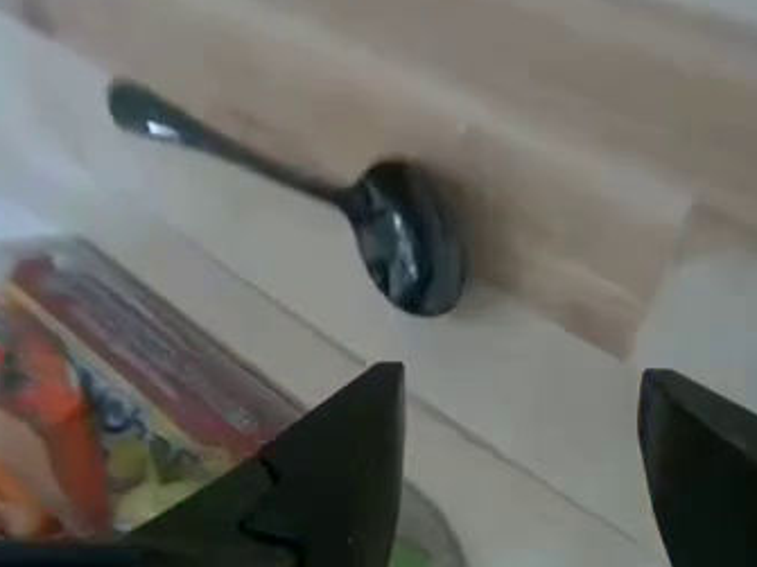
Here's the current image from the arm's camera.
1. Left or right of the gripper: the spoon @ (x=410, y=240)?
left
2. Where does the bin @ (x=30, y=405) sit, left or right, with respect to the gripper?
left
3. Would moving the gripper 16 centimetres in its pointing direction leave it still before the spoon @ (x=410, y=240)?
no
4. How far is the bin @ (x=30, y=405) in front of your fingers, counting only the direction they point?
~0.101 metres
